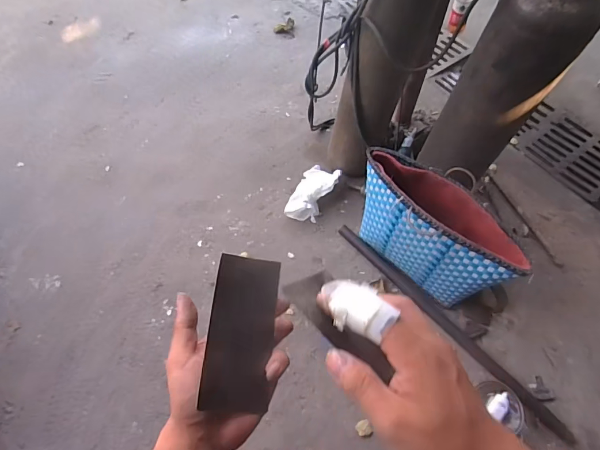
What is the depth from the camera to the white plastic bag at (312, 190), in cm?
164.9
